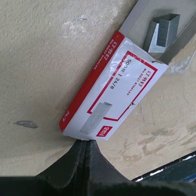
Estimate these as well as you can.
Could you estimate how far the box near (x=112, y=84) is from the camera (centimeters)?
10.8
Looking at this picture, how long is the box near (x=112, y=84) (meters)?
0.068
